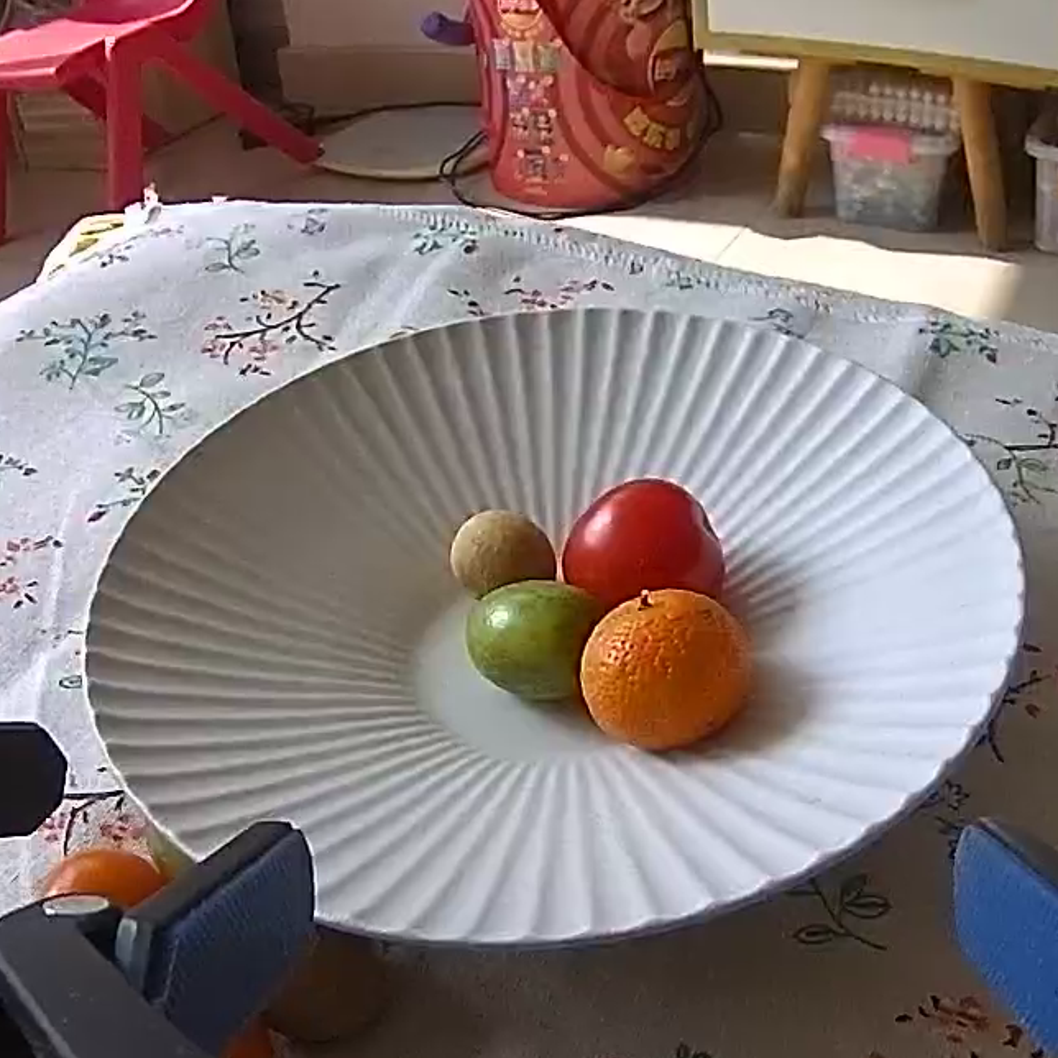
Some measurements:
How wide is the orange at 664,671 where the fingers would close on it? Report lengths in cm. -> 3.5 centimeters
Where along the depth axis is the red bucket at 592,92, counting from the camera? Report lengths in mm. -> 1220 millimeters
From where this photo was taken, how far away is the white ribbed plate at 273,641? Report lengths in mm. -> 276 millimeters
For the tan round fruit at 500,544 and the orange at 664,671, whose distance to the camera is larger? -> The tan round fruit
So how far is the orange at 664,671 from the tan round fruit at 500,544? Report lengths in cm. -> 6.6 centimeters
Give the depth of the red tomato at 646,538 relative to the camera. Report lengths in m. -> 0.275 meters
